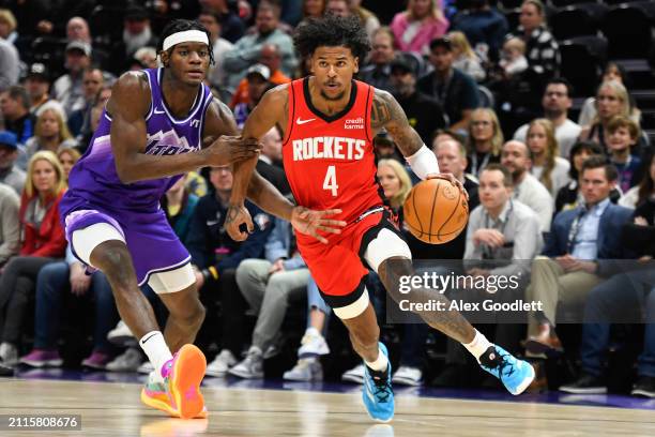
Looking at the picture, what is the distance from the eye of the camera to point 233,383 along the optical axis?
41.7ft

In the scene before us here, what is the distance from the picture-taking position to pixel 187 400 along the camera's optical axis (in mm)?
8857

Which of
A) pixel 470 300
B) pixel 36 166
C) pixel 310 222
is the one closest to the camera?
pixel 310 222

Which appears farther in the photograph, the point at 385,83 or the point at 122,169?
the point at 385,83

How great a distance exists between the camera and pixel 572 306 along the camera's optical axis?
12.3 meters

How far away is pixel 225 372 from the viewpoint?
13.5 meters

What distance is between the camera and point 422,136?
15.9 metres

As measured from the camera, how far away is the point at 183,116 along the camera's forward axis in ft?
31.0

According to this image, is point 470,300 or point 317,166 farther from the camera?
point 470,300

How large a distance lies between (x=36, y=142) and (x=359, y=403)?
6947 mm

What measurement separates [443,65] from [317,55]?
7.93 meters

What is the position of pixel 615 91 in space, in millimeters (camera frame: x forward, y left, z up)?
(14675, -2331, 1025)

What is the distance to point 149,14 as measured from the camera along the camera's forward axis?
21.6m

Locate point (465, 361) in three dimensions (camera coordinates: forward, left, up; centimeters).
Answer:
(1271, -96, -100)

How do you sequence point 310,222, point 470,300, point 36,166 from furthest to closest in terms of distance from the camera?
point 36,166 > point 470,300 > point 310,222

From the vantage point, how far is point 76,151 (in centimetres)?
1536

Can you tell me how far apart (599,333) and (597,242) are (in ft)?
2.57

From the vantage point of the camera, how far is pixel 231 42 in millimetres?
20740

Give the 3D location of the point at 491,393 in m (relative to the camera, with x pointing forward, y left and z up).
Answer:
(12.17, -1.10, -1.17)

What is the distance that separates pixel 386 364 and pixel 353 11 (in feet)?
33.1

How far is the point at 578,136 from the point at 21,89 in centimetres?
590

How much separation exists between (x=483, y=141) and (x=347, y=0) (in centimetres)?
509
